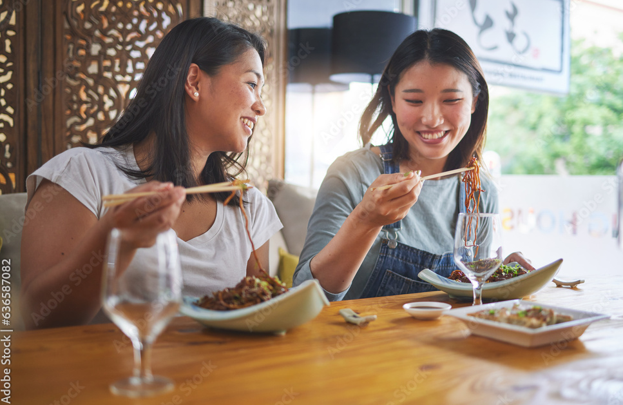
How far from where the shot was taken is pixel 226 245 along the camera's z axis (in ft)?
5.26

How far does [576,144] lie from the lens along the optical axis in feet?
50.6

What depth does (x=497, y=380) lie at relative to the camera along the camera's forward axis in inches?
29.6

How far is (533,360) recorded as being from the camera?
84 cm

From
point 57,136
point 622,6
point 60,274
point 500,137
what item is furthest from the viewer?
point 500,137

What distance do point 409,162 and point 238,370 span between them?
4.88 feet

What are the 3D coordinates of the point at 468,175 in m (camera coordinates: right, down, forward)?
(0.55, -0.09, 1.78)

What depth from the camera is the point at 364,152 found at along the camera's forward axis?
206 centimetres

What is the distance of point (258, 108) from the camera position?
1.64 metres

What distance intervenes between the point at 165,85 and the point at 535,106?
1656 centimetres

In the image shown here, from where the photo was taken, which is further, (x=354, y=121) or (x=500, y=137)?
(x=500, y=137)

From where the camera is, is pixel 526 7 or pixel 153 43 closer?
pixel 153 43

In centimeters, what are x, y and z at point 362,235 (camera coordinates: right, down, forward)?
(15, 10, 147)

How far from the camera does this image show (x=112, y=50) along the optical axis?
3.12 metres

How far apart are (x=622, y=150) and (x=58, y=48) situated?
51.7 feet

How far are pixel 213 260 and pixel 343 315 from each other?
58 cm

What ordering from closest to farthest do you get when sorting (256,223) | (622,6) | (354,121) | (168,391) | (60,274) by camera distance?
(168,391), (60,274), (256,223), (354,121), (622,6)

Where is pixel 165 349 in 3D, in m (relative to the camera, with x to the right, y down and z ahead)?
(-0.25, 0.25, 0.88)

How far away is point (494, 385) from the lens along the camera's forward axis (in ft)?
2.40

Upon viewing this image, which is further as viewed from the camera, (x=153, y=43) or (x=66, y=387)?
(x=153, y=43)

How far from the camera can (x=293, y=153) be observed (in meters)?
4.06

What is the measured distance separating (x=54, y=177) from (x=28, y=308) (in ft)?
1.09

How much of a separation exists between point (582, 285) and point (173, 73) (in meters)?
1.49
